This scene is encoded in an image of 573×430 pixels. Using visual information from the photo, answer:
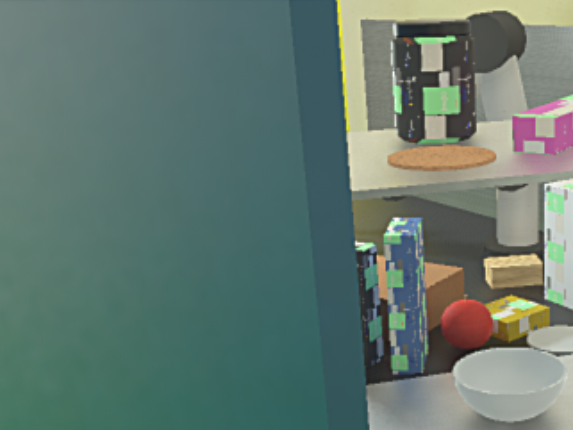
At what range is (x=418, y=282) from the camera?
1.134 metres

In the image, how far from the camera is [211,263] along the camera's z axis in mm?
463

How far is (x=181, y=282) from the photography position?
0.506 metres

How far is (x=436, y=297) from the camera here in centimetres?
130.2

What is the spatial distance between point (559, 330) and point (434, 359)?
0.191 meters

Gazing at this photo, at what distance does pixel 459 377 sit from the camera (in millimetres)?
1025

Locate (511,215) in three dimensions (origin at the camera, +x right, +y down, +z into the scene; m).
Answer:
(0.379, -0.003, 1.532)

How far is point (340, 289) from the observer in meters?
0.377

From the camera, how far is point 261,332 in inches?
16.82

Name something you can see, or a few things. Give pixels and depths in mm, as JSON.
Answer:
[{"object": "coaster", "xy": [561, 339], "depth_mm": 1202}, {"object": "jar", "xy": [434, 81], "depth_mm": 922}, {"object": "bowl", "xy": [509, 377], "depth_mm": 1053}]

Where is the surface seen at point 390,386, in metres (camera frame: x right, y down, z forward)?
(0.123, 0.210, 1.112)

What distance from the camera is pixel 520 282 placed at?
1443 millimetres

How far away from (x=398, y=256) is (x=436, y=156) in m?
0.286
